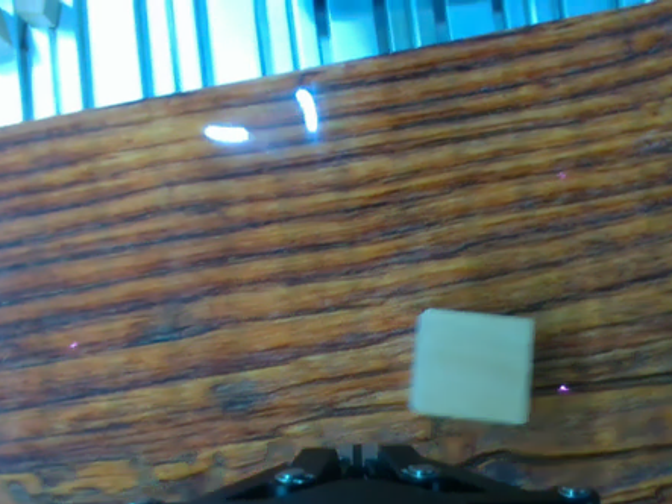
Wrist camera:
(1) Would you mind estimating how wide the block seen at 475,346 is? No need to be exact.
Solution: 0.06m
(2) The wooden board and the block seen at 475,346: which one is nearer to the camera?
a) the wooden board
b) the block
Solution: b
